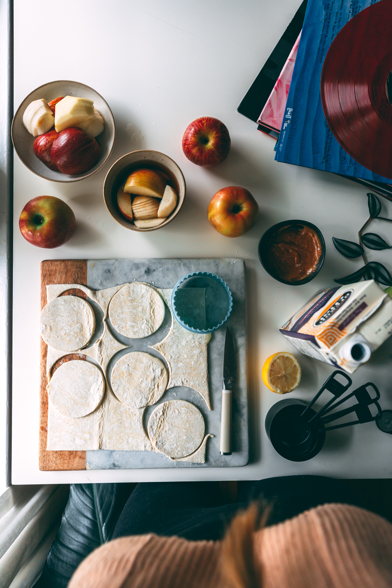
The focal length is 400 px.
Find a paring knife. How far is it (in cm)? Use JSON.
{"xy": [227, 393], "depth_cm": 60.2}
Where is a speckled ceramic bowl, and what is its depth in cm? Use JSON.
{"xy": [29, 139], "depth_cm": 60.7}
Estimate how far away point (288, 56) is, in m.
0.62
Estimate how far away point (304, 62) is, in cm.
59.6
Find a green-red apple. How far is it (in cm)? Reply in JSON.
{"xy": [47, 221], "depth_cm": 57.5}
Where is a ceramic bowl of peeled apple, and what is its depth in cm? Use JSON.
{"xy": [63, 132], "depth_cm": 58.1}
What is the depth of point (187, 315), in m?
0.62
